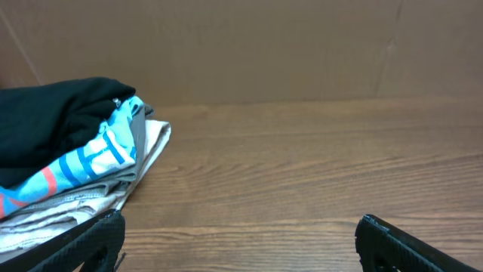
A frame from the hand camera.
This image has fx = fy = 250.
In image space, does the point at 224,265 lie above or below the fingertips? Below
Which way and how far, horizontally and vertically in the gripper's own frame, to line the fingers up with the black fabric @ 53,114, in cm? Left: 24.7 centimetres; down: 4.0 centimetres
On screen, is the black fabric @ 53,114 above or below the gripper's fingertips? Above
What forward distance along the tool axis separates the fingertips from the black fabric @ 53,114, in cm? 22.5 centimetres
